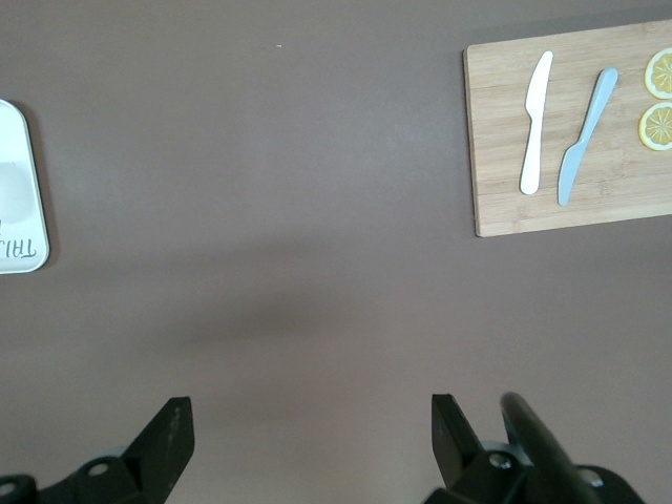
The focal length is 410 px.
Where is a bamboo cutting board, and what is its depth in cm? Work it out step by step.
Pixel: (624, 177)
Opposite edges: (563, 33), (585, 223)
Span in the image = √((585 − 563)² + (223 − 33)²) = 191 px
Real span ≈ 23.8 cm
Depth = focal length × real span ÷ span in the image = 410 × 23.8 ÷ 191 = 51.1 cm
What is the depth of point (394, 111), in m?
0.52
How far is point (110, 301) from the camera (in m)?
0.55
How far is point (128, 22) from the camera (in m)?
0.49
